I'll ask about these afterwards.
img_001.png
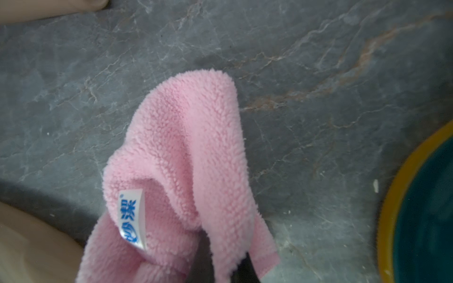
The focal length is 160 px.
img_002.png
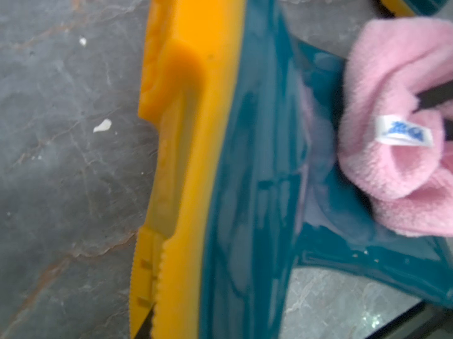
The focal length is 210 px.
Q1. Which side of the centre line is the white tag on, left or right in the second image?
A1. right

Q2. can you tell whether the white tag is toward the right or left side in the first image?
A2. left

